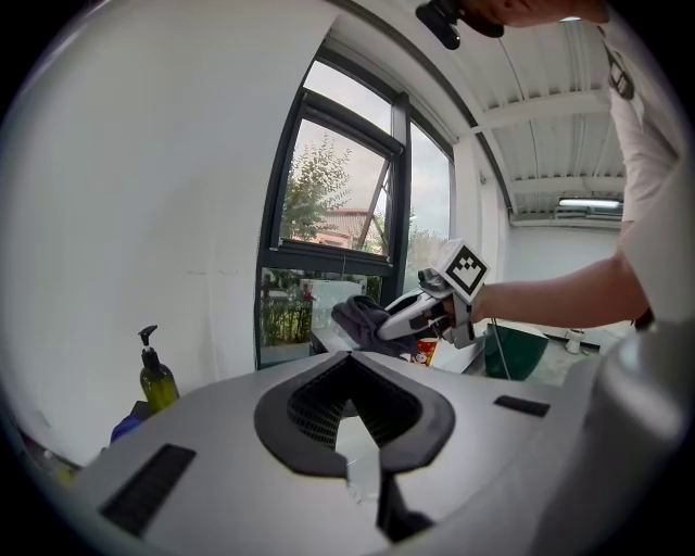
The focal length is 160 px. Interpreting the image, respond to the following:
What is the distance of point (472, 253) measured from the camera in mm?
197

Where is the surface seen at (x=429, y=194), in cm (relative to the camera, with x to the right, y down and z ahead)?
(78.5, -76.5, 140.6)

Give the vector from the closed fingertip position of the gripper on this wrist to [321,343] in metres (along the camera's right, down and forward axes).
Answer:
(-0.051, 0.061, 0.144)

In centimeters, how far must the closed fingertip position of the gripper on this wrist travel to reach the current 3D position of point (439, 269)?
16.0

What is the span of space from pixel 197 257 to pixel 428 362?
65.7cm

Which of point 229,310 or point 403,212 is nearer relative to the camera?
point 229,310

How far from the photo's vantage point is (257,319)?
60.0 cm

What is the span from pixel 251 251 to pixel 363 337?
30.0 cm

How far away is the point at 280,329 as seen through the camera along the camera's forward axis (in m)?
0.845

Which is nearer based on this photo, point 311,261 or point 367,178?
point 311,261

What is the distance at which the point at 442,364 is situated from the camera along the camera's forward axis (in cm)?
104.2

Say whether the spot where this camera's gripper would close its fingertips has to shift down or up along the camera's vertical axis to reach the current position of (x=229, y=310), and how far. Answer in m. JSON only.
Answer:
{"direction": "down", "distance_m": 0.029}

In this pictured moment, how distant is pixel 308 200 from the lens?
2.437 ft

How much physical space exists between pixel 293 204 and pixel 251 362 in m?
0.648

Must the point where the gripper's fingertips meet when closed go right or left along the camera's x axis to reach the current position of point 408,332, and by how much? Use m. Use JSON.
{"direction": "right", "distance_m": 0.079}

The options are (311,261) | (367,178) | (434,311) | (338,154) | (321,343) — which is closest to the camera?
(434,311)

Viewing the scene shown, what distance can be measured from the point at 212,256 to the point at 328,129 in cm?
92.4

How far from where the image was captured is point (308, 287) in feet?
2.912

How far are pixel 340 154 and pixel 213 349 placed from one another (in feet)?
3.380

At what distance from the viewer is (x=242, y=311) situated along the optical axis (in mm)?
336

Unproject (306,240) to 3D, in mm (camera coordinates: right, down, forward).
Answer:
(-196, -156, 749)

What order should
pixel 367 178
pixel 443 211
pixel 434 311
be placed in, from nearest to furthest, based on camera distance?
pixel 434 311
pixel 367 178
pixel 443 211

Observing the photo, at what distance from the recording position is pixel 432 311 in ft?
0.711

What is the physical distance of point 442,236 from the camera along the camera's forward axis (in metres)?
1.597

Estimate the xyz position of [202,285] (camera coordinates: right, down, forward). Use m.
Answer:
(-0.314, 0.025, 0.284)

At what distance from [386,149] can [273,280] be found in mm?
1059

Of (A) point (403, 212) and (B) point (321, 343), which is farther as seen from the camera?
(A) point (403, 212)
